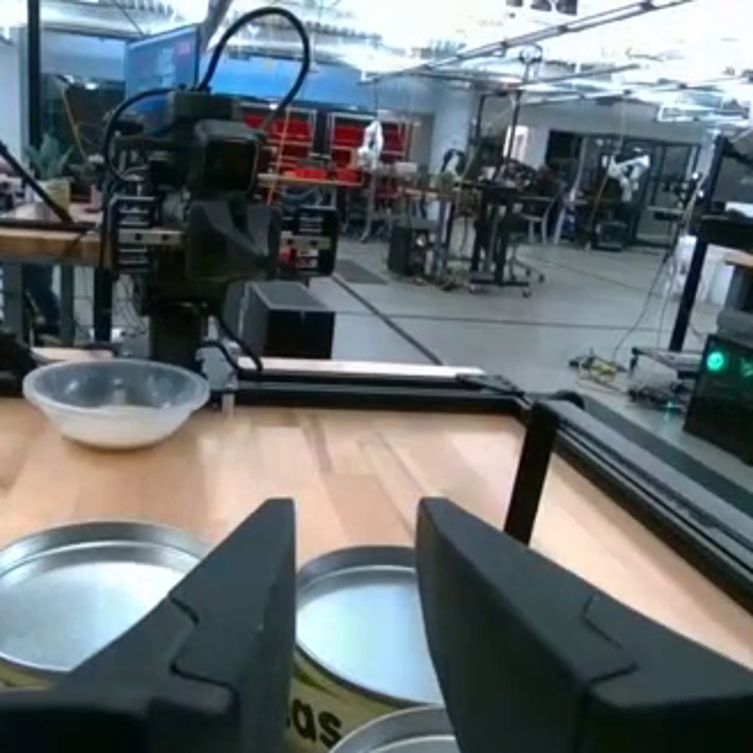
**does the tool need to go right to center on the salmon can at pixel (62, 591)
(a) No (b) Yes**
a

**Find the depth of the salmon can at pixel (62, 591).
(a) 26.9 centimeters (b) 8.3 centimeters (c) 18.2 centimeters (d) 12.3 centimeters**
c

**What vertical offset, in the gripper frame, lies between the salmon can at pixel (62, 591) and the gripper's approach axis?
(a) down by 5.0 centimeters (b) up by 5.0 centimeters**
a

